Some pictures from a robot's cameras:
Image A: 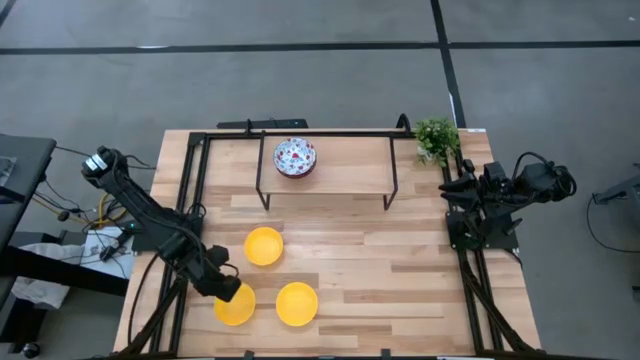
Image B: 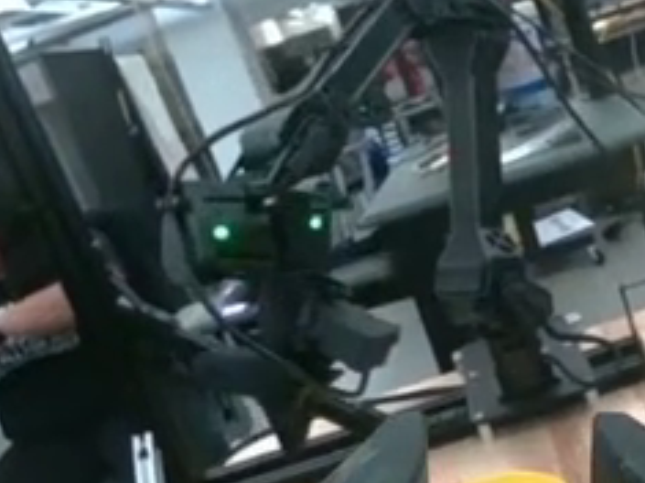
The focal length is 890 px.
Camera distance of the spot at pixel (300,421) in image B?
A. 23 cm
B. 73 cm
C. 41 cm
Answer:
B
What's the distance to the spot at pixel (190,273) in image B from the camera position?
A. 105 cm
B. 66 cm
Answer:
B
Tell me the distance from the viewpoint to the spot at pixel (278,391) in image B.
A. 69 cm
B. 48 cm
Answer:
A
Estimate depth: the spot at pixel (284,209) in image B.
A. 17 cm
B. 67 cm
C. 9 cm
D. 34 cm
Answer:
B
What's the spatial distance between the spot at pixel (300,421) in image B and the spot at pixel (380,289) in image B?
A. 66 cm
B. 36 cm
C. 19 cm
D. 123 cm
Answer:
A
